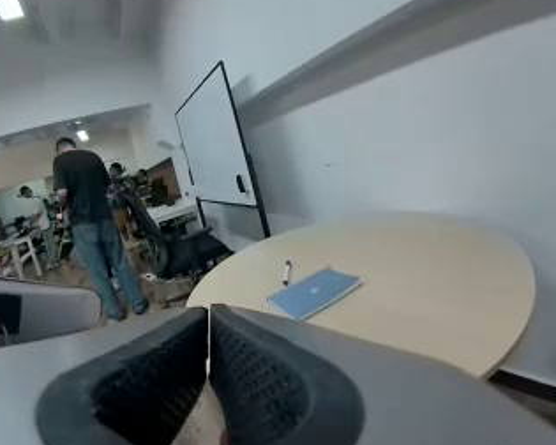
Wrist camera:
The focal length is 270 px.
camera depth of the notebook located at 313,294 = 0.75 m.
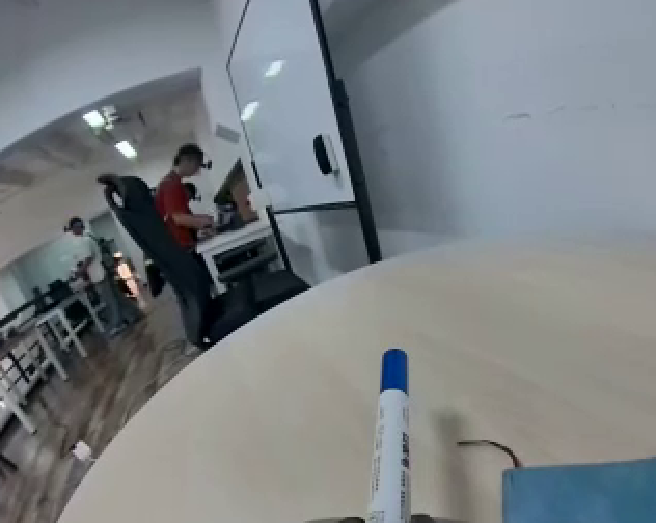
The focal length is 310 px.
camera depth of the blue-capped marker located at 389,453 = 0.11 m.
